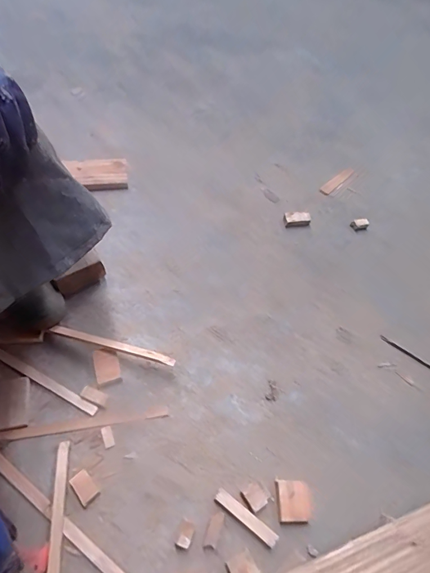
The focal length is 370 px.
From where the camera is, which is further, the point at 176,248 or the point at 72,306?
the point at 176,248

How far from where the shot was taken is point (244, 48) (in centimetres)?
145.8

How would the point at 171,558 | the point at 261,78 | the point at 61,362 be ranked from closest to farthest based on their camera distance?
the point at 171,558, the point at 61,362, the point at 261,78

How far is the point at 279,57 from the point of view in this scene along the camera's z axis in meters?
1.376

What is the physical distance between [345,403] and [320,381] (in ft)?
0.195

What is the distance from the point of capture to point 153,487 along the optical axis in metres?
0.593

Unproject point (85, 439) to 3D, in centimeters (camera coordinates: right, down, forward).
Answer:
(-21.9, 25.9, 62.7)

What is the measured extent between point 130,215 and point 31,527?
642 millimetres

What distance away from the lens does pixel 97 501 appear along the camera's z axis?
0.581 metres

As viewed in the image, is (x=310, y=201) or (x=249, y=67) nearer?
(x=310, y=201)

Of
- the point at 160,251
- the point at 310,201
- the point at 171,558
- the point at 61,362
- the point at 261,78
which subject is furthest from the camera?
the point at 261,78

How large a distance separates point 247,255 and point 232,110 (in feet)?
1.906

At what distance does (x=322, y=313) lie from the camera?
0.804 meters

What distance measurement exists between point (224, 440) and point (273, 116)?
101.2 cm

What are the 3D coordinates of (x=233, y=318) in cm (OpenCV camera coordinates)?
(3.9, 6.7, 77.0)

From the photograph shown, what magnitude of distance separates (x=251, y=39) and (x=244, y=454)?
1544 millimetres

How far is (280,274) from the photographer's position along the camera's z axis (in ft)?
2.806

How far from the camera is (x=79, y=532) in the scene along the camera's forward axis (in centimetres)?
55.2

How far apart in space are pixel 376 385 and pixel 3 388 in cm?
68.9

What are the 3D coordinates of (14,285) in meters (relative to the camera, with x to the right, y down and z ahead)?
(-0.255, -0.002, 0.472)

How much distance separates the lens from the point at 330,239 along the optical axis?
3.033 feet

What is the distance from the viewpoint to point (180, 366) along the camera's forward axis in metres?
0.709

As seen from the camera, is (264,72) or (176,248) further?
(264,72)
